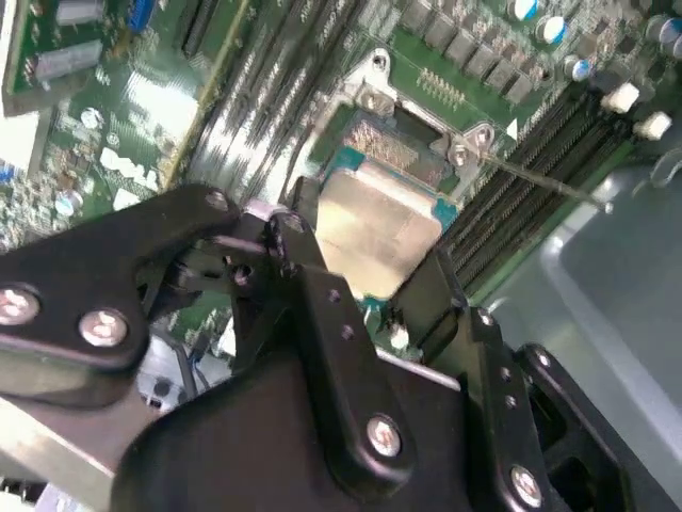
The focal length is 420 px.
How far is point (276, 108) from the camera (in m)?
0.18
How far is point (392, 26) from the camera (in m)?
0.16
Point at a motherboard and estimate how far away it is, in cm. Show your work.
Position in the image: (391, 101)
Opposite edges: (33, 152), (632, 152)
Size in pixels = 632 − 33 = 599 px
Real size ≈ 26.9 cm
Depth = focal length × real size ÷ size in pixels = 420 × 26.9 ÷ 599 = 18.9 cm
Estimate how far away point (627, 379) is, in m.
0.15
